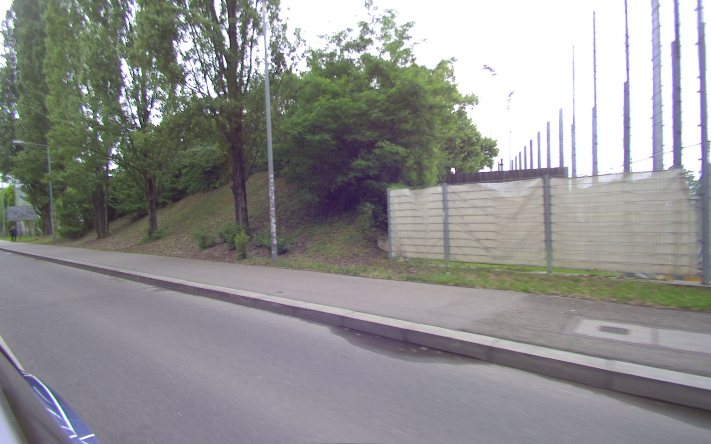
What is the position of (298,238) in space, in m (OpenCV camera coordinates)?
(-2.08, 0.68, 14.97)

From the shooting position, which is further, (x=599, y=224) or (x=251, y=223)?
(x=251, y=223)

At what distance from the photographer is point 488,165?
30.9 m

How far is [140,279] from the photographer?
10040 mm

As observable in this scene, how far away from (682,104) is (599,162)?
478 centimetres

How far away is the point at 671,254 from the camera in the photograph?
6.98 m

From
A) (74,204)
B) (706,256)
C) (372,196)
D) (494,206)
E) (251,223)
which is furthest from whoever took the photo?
(74,204)

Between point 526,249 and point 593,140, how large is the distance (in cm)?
594

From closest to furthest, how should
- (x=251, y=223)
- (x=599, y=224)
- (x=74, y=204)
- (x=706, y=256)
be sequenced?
(x=706, y=256)
(x=599, y=224)
(x=251, y=223)
(x=74, y=204)

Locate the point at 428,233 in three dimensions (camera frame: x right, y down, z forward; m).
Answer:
(2.19, 0.34, 10.30)

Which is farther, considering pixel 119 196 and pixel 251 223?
pixel 119 196

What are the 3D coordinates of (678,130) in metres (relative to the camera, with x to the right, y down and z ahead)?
(6.39, -1.71, 7.19)

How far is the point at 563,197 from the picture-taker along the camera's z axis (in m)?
8.12

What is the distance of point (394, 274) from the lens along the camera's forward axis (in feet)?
28.4

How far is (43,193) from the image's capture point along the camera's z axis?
40.7 metres

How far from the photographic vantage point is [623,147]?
9.67 m

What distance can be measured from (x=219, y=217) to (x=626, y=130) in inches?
756

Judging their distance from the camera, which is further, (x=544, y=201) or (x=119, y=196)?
(x=119, y=196)

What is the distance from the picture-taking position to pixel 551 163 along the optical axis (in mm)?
17805

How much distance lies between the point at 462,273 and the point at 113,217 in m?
37.6

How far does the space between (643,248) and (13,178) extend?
56.0 metres

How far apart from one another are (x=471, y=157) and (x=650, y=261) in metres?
22.7

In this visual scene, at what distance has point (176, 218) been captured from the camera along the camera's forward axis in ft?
85.1
